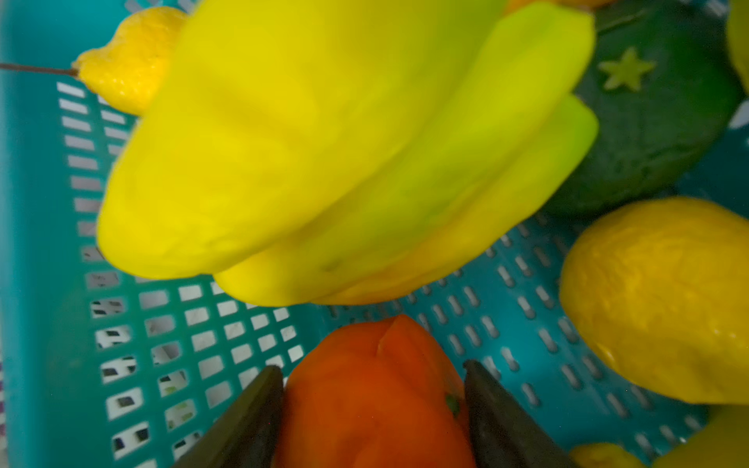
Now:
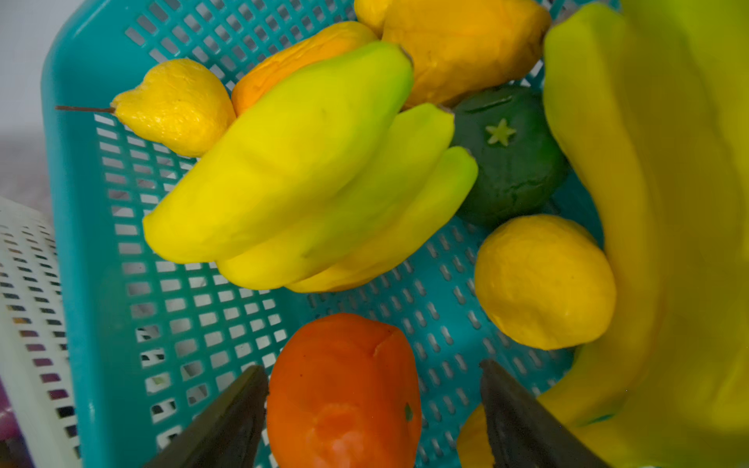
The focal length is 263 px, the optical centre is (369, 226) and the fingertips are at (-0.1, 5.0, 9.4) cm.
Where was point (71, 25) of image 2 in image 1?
out of view
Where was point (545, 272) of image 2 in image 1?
[718, 290]
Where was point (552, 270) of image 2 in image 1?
[732, 288]
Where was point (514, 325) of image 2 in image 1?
[638, 362]
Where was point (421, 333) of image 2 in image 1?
[475, 354]
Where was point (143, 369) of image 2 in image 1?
[110, 422]
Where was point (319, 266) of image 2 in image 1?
[349, 282]
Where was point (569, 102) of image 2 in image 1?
out of view
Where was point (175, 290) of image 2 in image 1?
[160, 306]
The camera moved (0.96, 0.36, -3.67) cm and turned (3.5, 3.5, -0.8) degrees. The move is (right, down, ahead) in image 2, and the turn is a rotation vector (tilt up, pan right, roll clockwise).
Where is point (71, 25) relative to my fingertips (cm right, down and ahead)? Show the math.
Same point in image 1: out of view, so can't triangulate
Depth by eye ~ 14.7 cm
Right of the camera ~ -16.8 cm
Down from the camera ~ -10.6 cm
From the fingertips = (right, down, depth) - fingertips = (-16.8, -10.6, 14.7) - (-0.1, 5.0, 9.4) = (-16.7, -15.6, 5.3) cm
Between the fingers? no
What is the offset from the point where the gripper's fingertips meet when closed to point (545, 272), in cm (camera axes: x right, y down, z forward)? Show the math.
Same point in image 1: (718, 290)
Lens distortion: small
With the camera's turn undone = (718, 290) rotated by (-3.5, -3.5, 0.8) degrees = (681, 306)
Shift in x = 681 - 545 = 136 px
Pixels from centre = 681 - 369 = 312 px
Depth = (focal length * move right - pixels from centre * move ahead) / shift = (263 * 0.96 - 312 * (-3.67)) / 136 = (252.48 - (-1145.04)) / 136 = 1397.52 / 136 = 10.3 cm
Right of the camera = (x - centre x) * depth / focal length = (545 - 369) * 10.3 / 263 = 6.9 cm
Down from the camera = (y - centre y) * depth / focal length = (272 - 226) * 10.3 / 263 = 1.8 cm
From the fingertips = (right, down, depth) - fingertips = (6.9, 1.8, 10.3) - (-0.1, 5.0, 9.4) = (7.0, -3.2, 0.9) cm
Between the fingers? no
